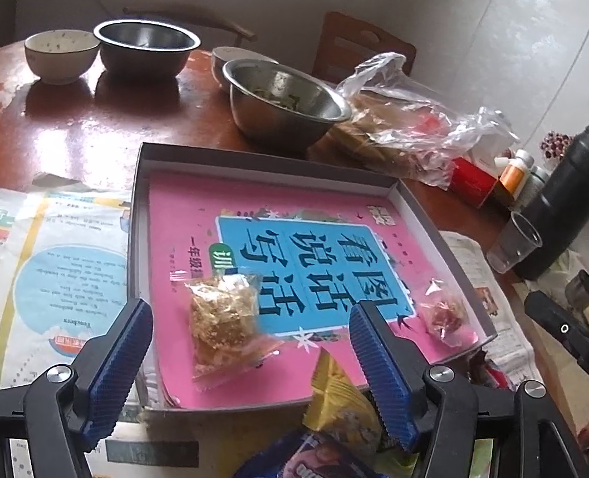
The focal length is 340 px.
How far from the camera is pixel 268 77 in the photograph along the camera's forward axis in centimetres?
45.8

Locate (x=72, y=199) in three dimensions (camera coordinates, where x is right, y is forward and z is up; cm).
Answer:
(-18.6, 24.4, 3.1)

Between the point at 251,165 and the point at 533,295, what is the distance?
0.899 ft

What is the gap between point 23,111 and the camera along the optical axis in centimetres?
29.1

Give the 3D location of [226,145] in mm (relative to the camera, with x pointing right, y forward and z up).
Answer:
(-79, 392, 111)

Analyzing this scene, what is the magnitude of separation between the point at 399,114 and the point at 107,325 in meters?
0.421

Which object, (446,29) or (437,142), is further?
(446,29)

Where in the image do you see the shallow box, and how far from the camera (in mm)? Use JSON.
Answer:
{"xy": [172, 157], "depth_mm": 292}

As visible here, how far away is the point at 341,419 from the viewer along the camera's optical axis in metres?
0.144

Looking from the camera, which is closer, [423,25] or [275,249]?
[275,249]

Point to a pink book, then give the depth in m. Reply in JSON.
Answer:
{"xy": [195, 234], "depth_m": 0.265}

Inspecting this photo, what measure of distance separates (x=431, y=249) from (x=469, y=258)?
109mm

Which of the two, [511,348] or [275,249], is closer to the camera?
[275,249]

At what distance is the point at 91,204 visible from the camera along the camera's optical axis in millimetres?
251

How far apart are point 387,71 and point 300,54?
1.036 m

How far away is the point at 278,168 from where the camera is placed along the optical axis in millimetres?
343

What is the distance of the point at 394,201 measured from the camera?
0.414 metres

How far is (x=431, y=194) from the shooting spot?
0.517 m

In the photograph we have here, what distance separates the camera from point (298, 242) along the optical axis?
1.002 feet
